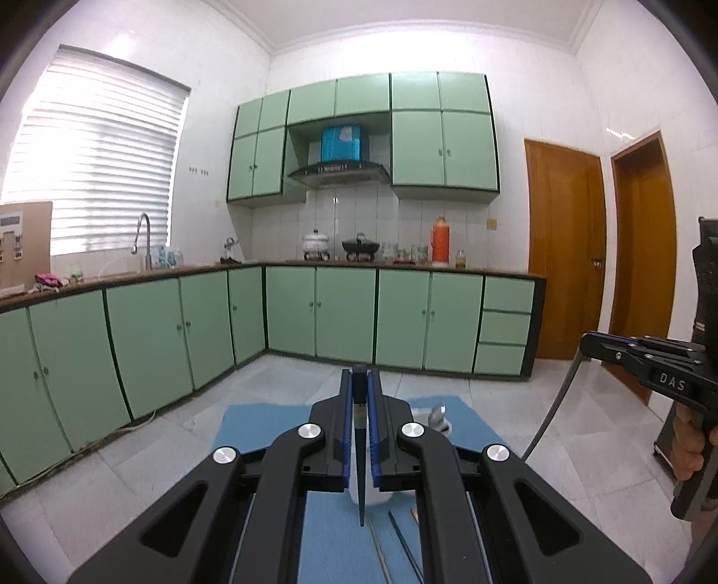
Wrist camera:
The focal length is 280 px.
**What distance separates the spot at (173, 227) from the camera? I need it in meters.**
1.727 meters

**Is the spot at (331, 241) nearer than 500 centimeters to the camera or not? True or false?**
True

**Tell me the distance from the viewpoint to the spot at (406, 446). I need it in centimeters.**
7.1 centimeters

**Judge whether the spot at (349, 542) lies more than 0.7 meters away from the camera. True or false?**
False

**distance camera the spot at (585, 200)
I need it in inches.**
69.8 inches

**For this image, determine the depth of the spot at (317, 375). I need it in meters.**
1.925 meters

